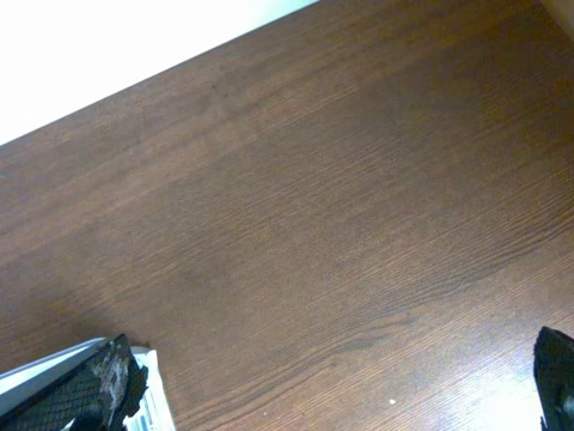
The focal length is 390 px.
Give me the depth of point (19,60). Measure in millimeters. Around 433 mm.
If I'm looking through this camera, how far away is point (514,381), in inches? Looks like 15.2 in.
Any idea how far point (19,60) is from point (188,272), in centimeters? ~28.8 cm
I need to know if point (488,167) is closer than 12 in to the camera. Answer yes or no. No.
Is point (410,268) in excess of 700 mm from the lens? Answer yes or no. No.
